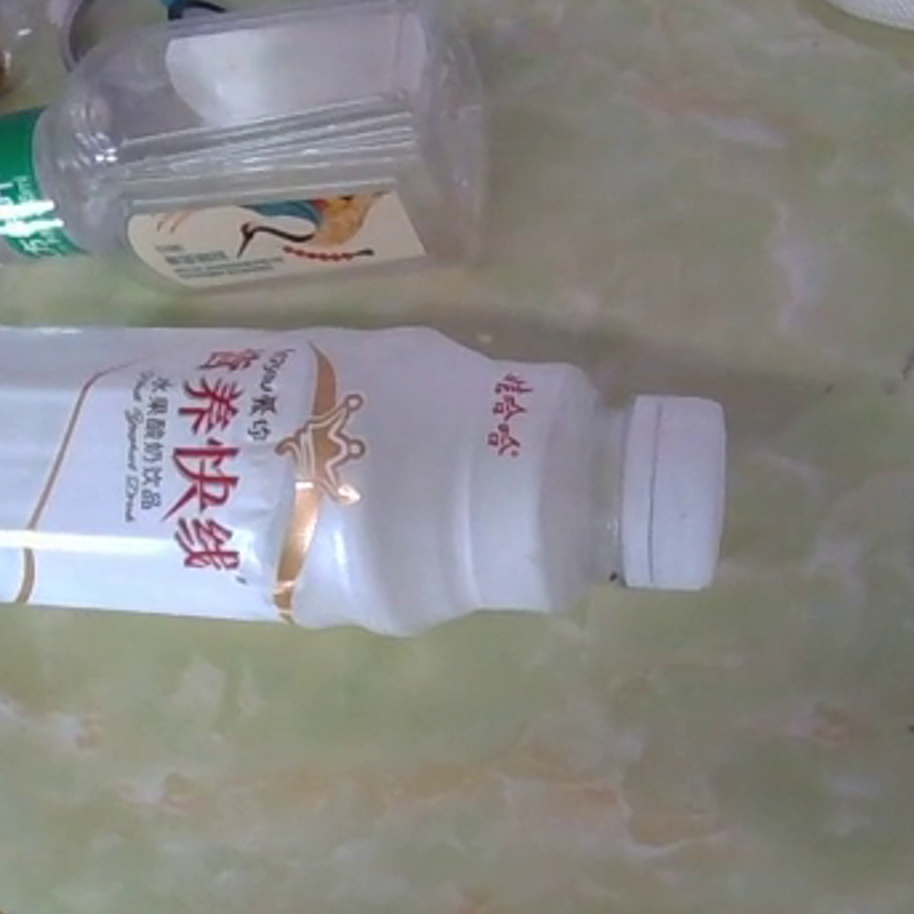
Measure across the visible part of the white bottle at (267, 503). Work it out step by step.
Real size ≈ 6.2 cm
Edge pixels: (266, 623), (269, 332)
Size in pixels = √((269 − 266)² + (623 − 332)²) = 291 px
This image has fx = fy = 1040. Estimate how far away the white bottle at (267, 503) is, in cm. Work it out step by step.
Distance = focal length × real size / size in pixels = 1040 × 6.2 / 291 = 22.2 cm
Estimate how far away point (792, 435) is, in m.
0.255
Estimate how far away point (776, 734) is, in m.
0.231
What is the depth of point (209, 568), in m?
0.207
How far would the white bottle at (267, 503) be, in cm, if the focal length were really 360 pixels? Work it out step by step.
Distance = focal length × real size / size in pixels = 360 × 6.2 / 291 = 7.7 cm
